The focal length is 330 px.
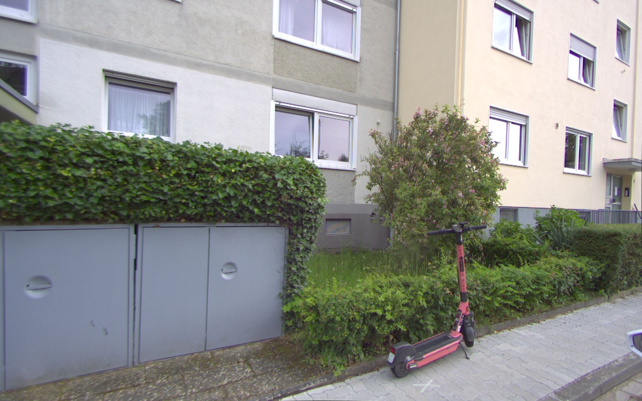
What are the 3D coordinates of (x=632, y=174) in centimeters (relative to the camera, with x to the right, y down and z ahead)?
(1222, -107, 1301)

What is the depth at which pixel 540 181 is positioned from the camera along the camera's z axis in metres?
9.62

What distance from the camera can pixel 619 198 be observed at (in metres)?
12.9

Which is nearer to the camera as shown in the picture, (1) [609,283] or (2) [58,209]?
(2) [58,209]

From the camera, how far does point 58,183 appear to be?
2298mm

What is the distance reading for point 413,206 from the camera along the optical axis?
5.41 metres

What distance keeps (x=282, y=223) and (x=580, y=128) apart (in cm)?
1190

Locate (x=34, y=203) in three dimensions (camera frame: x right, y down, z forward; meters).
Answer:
(-1.94, 0.01, 2.21)

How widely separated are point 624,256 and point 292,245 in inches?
220

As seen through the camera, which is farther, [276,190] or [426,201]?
[426,201]

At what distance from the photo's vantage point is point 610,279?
512 cm

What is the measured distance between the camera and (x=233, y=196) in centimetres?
289

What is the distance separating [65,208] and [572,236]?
6788 millimetres

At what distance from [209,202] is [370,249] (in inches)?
263

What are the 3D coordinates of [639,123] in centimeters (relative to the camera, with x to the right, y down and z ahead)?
(1273, -306, 1324)

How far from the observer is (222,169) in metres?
2.84

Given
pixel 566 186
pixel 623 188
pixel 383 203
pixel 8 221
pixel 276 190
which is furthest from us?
pixel 623 188

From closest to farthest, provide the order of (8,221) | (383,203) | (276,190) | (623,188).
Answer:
1. (8,221)
2. (276,190)
3. (383,203)
4. (623,188)

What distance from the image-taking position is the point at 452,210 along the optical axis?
5.30 meters

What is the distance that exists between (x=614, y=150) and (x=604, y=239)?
9874mm

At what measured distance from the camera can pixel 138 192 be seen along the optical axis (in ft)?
8.35

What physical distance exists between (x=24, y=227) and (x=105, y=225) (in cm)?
47
